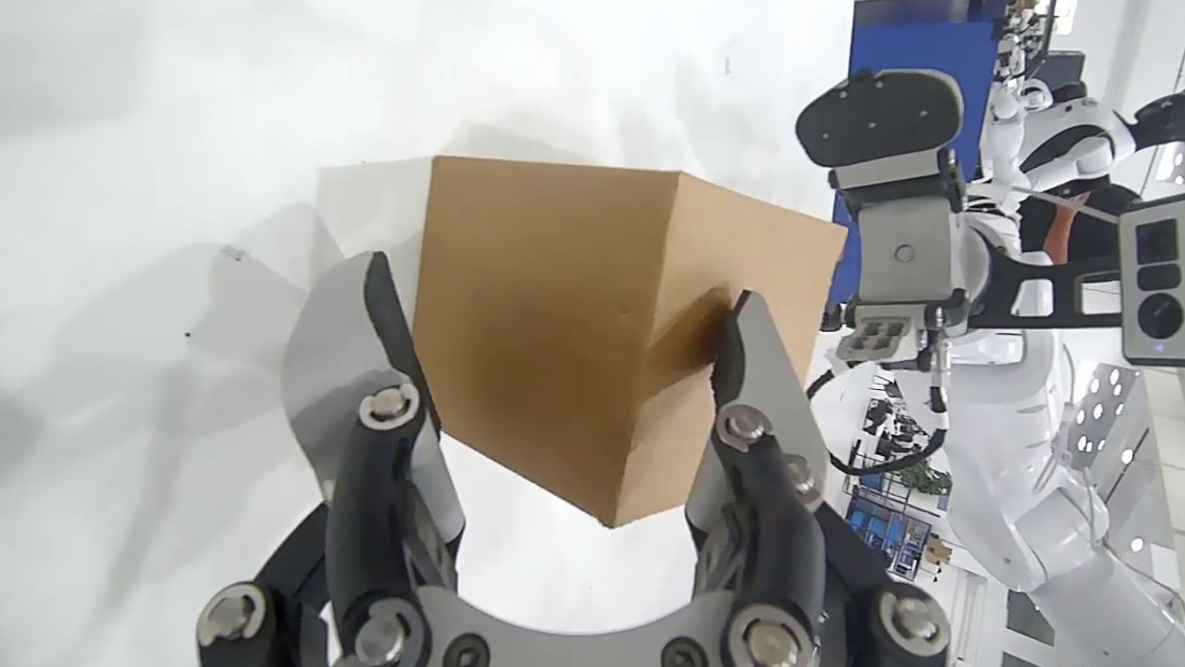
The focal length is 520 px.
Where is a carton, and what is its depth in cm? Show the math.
Pixel: (547, 345)
Endpoints: (555, 494), (647, 171)
Span in pixels = sqrt((647 - 555)**2 + (494 - 171)**2) = 336 px
Physical span ~ 8.1 cm
Distance = focal length * physical span / span in pixels = 520 * 8.1 / 336 = 12.5 cm
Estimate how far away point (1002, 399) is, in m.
0.353
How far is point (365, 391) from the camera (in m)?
0.086
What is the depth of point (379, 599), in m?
0.061
